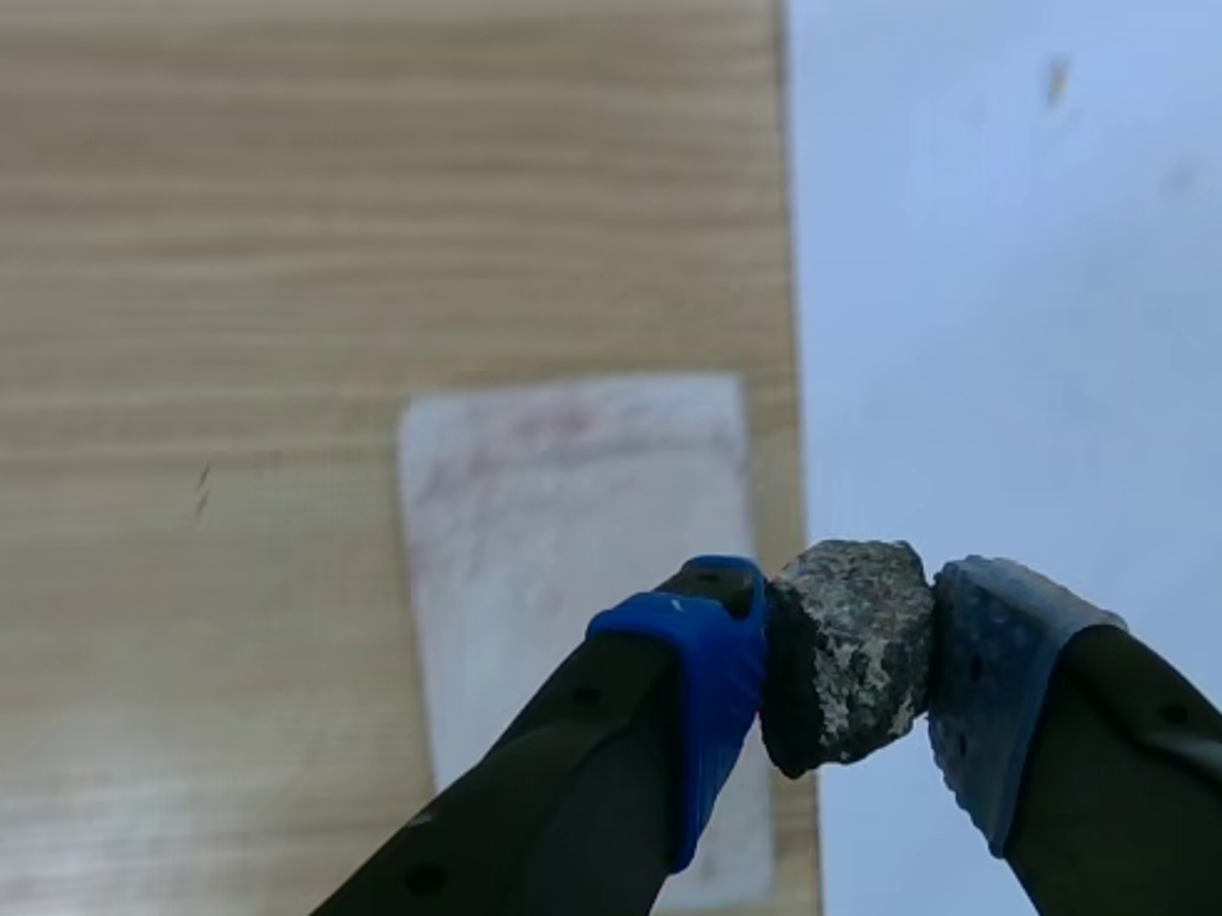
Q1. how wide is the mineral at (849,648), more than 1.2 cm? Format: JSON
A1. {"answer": true}

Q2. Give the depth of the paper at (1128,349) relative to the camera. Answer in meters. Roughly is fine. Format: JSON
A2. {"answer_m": 0.19}

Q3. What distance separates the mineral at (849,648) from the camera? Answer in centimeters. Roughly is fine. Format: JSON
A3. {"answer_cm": 13}

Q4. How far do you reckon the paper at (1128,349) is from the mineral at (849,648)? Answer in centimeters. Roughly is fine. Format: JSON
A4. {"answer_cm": 10}

